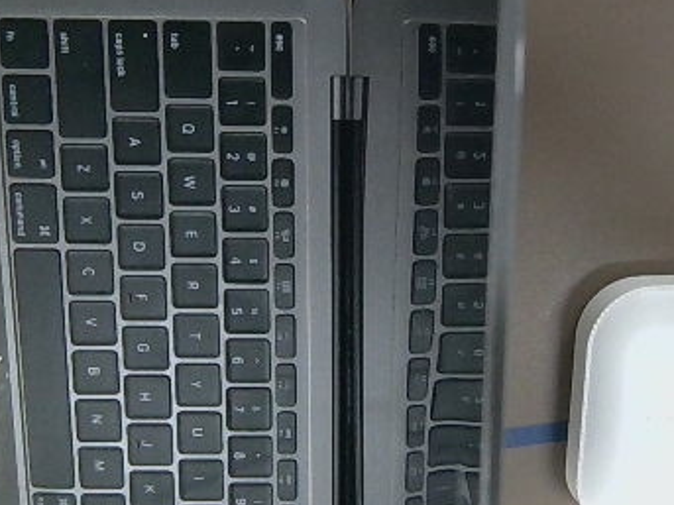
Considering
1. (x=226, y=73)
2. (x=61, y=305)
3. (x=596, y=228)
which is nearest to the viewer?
(x=226, y=73)

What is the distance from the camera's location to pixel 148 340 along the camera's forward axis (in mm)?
335

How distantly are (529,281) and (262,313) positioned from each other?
0.126 metres

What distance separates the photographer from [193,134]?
0.314m

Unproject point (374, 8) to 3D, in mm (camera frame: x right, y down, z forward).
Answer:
(13, -83, 307)

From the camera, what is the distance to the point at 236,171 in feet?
1.037

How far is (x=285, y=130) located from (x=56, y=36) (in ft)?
0.273

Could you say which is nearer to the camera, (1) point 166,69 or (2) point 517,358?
(1) point 166,69

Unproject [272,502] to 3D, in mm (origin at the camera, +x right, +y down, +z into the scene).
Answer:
(-24, 94, 355)

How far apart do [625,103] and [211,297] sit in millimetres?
190

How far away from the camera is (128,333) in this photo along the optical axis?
1.097 ft

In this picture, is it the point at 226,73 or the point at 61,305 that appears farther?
the point at 61,305

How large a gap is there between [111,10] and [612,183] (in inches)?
8.44

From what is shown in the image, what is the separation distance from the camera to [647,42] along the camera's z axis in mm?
369

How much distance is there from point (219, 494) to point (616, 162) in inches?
8.28

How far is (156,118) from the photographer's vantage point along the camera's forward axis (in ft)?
1.030

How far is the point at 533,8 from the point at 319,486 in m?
0.206

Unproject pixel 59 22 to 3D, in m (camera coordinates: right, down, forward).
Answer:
(-0.093, -0.077, 0.311)

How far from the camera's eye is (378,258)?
0.313 metres

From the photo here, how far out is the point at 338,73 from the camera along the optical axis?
12.14 inches

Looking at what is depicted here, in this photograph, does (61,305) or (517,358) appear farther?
(517,358)

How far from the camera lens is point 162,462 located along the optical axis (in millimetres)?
350

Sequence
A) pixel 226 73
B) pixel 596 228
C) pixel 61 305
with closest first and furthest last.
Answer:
pixel 226 73 < pixel 61 305 < pixel 596 228
